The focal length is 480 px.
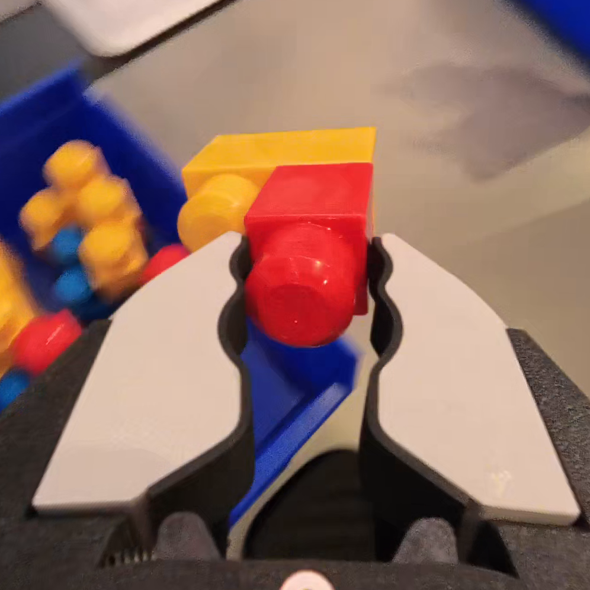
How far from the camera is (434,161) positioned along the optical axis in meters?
0.44

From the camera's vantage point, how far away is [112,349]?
0.09m

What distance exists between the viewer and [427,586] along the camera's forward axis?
0.05 m

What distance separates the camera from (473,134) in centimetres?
45.7

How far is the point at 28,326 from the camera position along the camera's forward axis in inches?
11.16

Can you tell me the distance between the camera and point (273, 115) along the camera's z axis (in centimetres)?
44.8

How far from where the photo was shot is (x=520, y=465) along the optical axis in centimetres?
6.9

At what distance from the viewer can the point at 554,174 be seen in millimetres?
448
